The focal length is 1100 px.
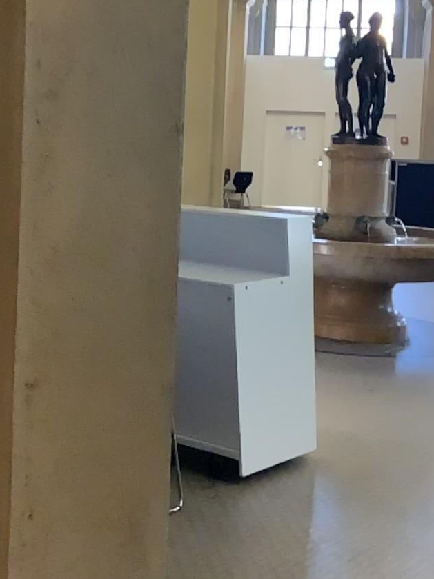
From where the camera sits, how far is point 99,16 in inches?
88.2

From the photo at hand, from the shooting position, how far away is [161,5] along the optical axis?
92.8 inches

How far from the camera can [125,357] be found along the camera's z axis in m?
2.45

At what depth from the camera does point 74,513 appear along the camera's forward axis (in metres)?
2.36

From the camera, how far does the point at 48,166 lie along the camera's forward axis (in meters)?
2.17

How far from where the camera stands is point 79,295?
2.29m

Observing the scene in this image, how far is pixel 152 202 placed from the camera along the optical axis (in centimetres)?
246
